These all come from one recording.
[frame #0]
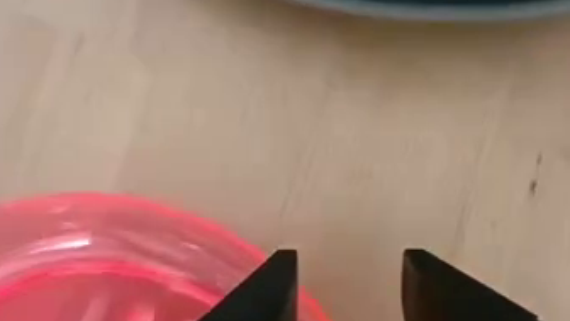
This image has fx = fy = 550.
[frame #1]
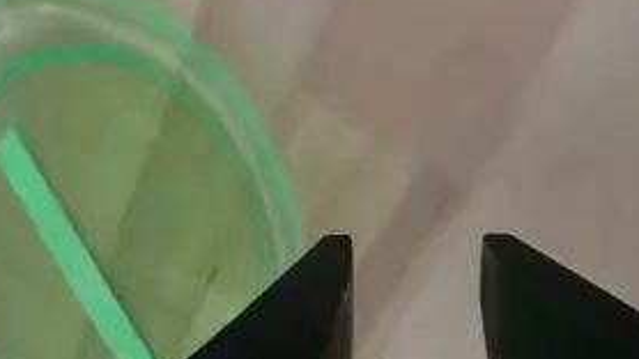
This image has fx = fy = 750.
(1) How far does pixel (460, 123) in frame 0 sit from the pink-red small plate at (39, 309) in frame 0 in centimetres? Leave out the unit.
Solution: 12.8
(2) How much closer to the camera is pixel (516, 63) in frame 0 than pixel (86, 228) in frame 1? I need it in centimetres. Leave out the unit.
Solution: 5.7
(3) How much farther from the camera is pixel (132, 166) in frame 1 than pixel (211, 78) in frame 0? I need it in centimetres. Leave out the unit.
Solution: 4.2
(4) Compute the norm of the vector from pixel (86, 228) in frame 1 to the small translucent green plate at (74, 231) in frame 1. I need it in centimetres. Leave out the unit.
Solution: 0.4
